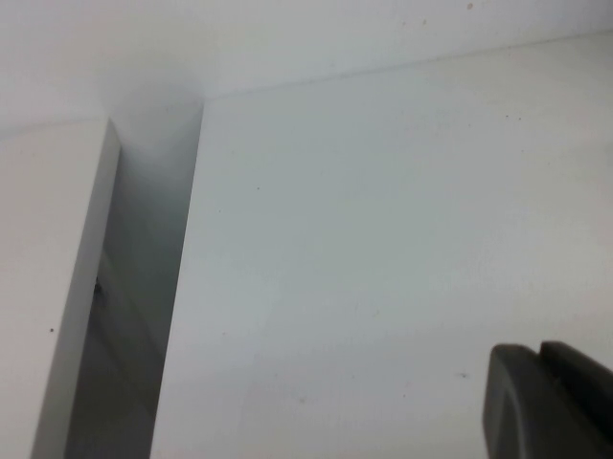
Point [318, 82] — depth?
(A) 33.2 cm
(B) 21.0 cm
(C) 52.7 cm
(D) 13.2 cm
(C)
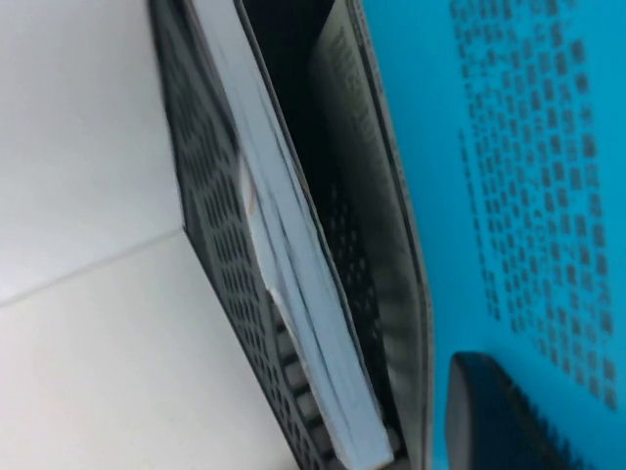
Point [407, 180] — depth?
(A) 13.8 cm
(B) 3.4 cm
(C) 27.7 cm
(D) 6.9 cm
(A)
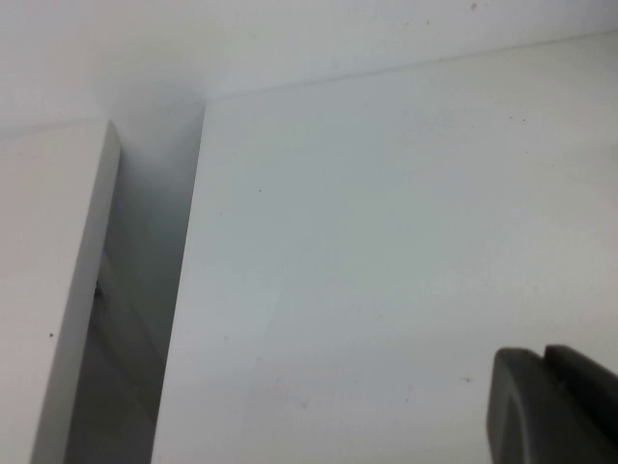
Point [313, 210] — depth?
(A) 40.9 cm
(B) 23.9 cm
(A)
